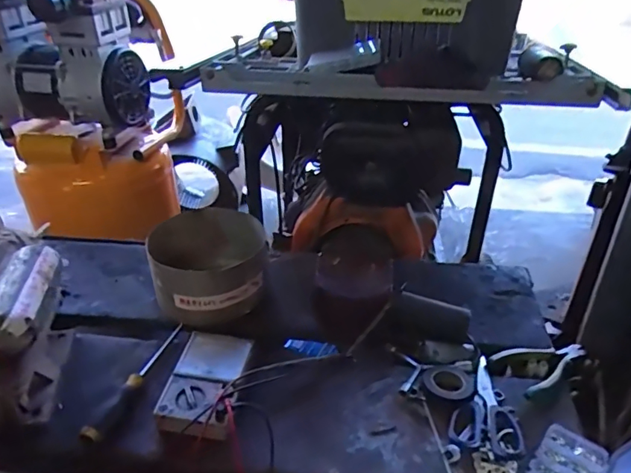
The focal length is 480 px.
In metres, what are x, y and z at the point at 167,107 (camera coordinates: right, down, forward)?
(-0.480, -0.417, 1.577)

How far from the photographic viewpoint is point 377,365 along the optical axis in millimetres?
666

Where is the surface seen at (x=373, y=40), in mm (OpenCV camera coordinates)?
(103, -346, 858)

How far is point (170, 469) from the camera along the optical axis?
0.552 m

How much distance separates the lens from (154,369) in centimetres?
65.0

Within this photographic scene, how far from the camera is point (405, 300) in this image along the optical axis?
714 mm

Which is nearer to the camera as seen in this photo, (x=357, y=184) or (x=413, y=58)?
(x=413, y=58)

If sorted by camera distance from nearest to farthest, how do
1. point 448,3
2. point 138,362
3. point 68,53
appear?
1. point 138,362
2. point 448,3
3. point 68,53

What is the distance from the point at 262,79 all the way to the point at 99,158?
0.391 metres

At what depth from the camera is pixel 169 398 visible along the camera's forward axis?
58.1cm

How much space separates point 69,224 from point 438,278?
846 mm

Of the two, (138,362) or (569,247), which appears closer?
(138,362)

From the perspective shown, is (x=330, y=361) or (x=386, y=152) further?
(x=386, y=152)

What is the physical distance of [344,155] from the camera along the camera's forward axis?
0.947 meters

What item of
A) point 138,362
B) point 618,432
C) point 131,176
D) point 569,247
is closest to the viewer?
point 618,432

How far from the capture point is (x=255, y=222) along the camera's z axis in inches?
30.63

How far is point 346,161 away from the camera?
950mm

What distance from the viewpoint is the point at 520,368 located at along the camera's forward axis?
0.678 m

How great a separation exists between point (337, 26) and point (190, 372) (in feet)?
2.120

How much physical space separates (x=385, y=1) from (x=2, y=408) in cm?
81.2

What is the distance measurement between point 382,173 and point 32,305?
655 mm

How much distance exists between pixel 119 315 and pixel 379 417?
43.2cm

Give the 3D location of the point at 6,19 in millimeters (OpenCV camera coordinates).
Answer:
(-561, -394, 888)
